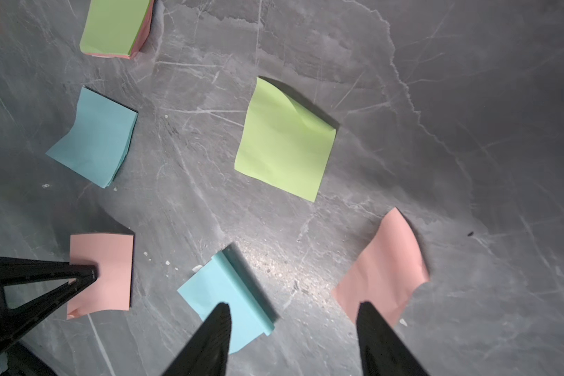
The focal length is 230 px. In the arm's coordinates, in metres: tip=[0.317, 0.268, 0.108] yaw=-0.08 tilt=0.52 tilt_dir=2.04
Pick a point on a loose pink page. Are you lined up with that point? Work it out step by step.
Loose pink page: pixel (384, 267)
Spot straight below the gripper: (322, 247)
Error right in the picture: about 0.044 m
Error up in the picture: about -0.006 m
Picture right, in the arm's axes = (cos(yaw), sin(yaw)) = (cos(-0.08), sin(-0.08)) = (0.997, -0.080)
Picture up, in the arm's axes = (-sin(yaw), cos(yaw)) = (0.080, 0.997)
Move = error right * picture right + error up * picture up = 0.044 * (0.997, -0.080) + (-0.006) * (0.080, 0.997) = (0.043, -0.010) m
Target = tip + move = (0.317, 0.268) + (0.043, -0.010) = (0.360, 0.258) m
Distance to move = sqrt(0.043^2 + (-0.010)^2) = 0.044 m
Lined up (within 0.02 m)? 0.044 >= 0.02, so no
